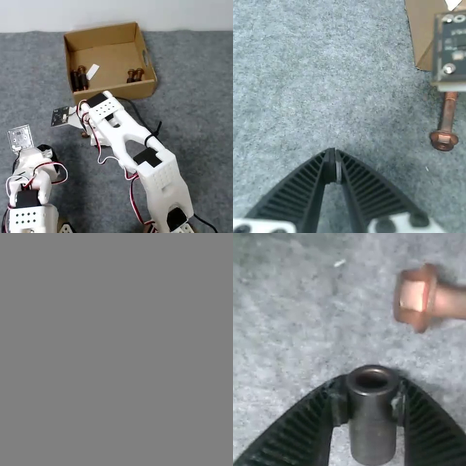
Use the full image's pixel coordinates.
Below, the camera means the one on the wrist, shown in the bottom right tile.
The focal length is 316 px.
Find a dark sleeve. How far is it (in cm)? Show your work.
Position in the image: (371, 429)
Endpoints: (348, 415), (397, 415)
Span in pixels = 397 - 348 = 49 px
Physical span ~ 1.8 cm
Depth = focal length * physical span / span in pixels = 316 * 1.8 / 49 = 11.6 cm
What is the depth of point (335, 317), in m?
0.110
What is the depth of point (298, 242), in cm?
9.9
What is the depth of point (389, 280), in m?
0.102
